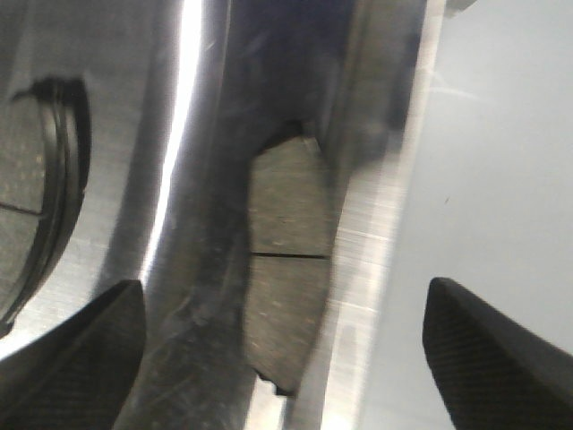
Along the viewing direction, how far away is pixel <125, 226>? No need to be exact. Reply in plain English.
Answer: Looks like 20 centimetres.
Along the viewing direction, how far away is pixel <372, 166>? No need to be exact. Reply in plain English.
Answer: Looks like 19 centimetres.
Along the viewing direction, how far away is pixel <466, 53>? No need to be exact. Reply in plain English.
Answer: Looks like 88 centimetres.
Along the viewing direction, how far away is pixel <251, 403>? No need to be exact. Reply in plain English.
Answer: Looks like 19 centimetres.
Along the viewing direction, how far away is pixel <499, 237>? No need to be exact. Reply in plain English.
Answer: Looks like 88 centimetres.
